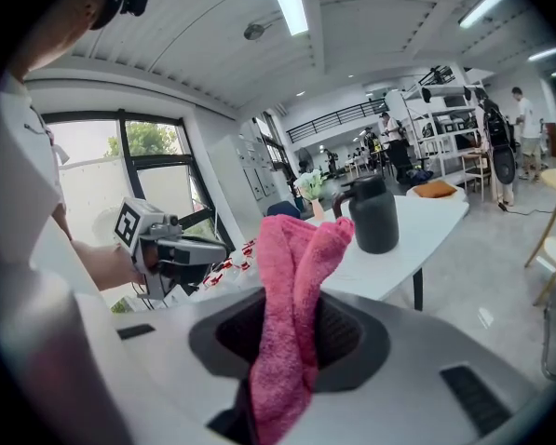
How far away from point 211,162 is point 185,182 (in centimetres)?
53.2

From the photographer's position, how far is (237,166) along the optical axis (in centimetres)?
165.9

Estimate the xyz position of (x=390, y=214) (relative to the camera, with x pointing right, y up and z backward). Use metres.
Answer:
(0.291, 0.019, -0.299)

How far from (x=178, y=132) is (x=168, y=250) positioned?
250.4 centimetres

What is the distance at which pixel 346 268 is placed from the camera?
1.188 ft

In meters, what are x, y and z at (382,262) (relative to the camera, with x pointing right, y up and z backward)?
(0.277, -0.112, -0.313)

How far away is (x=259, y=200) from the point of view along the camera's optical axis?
1835mm

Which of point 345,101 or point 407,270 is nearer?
point 407,270

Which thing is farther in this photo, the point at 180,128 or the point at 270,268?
the point at 180,128

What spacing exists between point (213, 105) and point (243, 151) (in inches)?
46.88

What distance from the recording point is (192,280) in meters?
0.227

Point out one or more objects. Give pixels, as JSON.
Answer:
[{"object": "pink cloth", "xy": [300, 260]}]

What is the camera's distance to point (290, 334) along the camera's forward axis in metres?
0.073

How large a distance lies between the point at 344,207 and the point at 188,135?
2.314 meters

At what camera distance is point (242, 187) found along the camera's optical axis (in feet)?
5.737

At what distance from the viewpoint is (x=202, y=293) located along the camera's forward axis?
124.2 centimetres

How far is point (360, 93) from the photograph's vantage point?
11.363ft

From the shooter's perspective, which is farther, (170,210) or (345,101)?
(345,101)
